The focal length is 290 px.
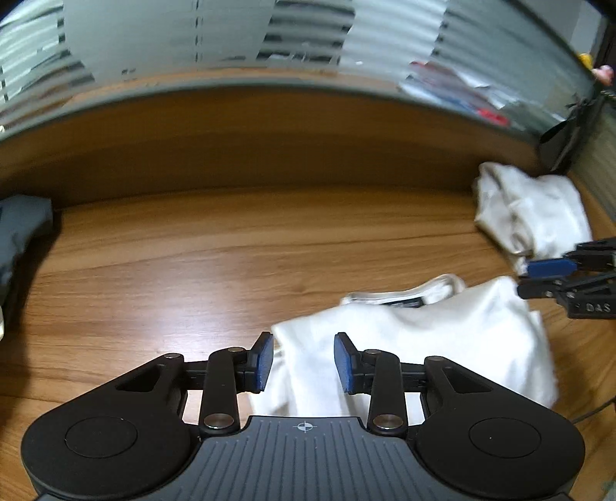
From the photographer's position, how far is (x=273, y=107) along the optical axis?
0.859ft

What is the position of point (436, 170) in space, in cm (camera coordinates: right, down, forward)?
(17.9, -13.2, 35.5)

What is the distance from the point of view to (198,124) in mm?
261

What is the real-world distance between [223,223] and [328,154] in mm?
144

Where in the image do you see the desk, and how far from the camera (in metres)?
(200, 269), 0.251 metres

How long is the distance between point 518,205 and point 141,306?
0.44 meters

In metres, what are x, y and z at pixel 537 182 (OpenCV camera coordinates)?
(0.366, -0.133, 0.336)

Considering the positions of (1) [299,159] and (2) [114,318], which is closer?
(2) [114,318]

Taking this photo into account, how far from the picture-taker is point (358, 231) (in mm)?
307

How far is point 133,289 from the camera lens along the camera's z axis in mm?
231

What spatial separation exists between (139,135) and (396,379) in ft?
1.06

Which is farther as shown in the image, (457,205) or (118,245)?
(457,205)

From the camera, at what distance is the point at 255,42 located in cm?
24.7

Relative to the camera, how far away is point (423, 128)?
0.30 meters

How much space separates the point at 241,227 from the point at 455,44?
13.30 inches

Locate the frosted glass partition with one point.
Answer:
[308, 34]

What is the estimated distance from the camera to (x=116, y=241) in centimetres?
25.9

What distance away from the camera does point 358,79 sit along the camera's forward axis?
260 millimetres

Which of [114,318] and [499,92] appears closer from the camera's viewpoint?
[114,318]
